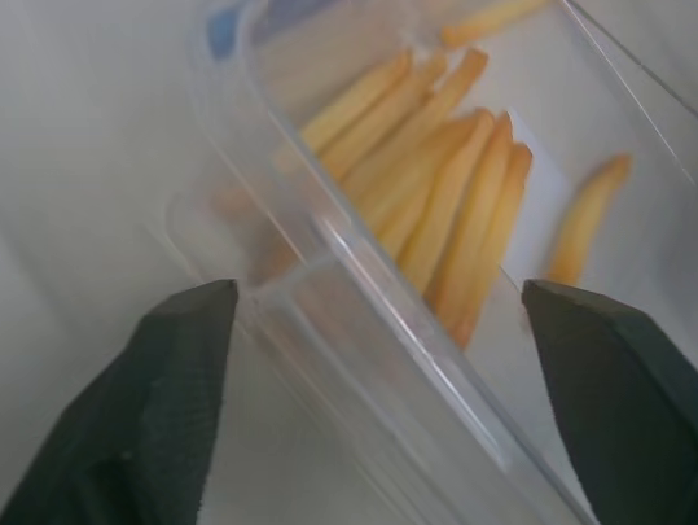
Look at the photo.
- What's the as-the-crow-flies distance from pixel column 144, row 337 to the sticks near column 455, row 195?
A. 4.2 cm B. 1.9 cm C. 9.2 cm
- C
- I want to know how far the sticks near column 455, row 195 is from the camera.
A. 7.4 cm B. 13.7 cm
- B
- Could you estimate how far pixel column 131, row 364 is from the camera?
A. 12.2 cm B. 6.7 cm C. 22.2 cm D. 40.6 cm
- B
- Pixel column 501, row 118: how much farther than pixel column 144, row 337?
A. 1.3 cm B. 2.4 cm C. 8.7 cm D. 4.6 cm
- C
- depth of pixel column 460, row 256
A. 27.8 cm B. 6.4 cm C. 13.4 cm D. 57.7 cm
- C
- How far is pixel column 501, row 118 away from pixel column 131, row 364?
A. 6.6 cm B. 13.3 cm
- B
